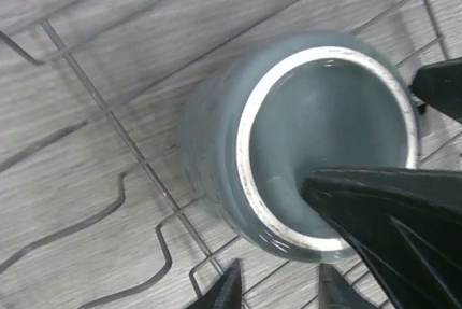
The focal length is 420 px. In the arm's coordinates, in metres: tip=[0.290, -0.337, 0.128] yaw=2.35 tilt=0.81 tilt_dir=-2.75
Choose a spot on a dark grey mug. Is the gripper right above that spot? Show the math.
Dark grey mug: at (315, 101)
Going straight down, the gripper lands at: (216, 223)
Gap right in the image ≈ 0.012 m
Gap up in the image ≈ 0.058 m
Image right, in the arm's axes = (cos(yaw), sin(yaw)) = (cos(2.35), sin(2.35)) = (-0.703, 0.711)
Image up, in the arm's axes = (-sin(yaw), cos(yaw)) = (-0.711, -0.703)
Move = gap right × image right + gap up × image up = 0.012 × (-0.703, 0.711) + 0.058 × (-0.711, -0.703) = (-0.050, -0.032) m
Target = tip + move = (0.290, -0.337) + (-0.050, -0.032) = (0.240, -0.369) m
Length of the move = √((-0.050)² + (-0.032)²) = 0.059 m
Lined up (within 0.02 m)? 0.059 ≥ 0.02, so no
